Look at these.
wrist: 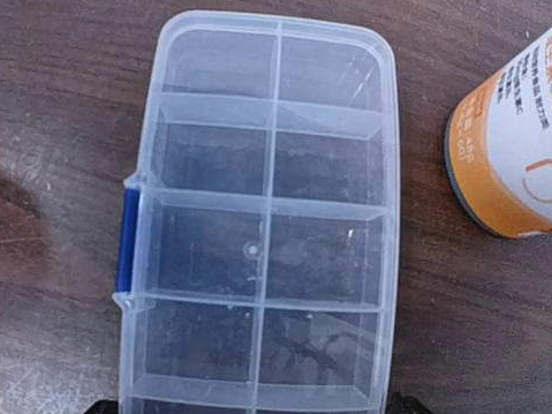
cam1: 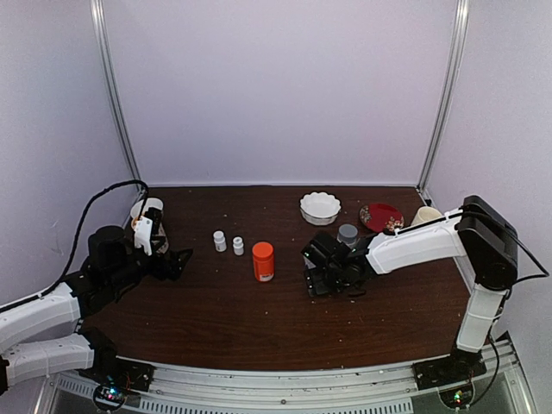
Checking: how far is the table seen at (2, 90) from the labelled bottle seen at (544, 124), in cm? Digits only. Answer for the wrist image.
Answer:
16.0
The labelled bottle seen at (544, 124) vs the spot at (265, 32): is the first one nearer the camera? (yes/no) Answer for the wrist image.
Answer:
yes
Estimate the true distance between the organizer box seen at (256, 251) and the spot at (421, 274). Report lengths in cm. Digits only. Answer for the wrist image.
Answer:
5.2
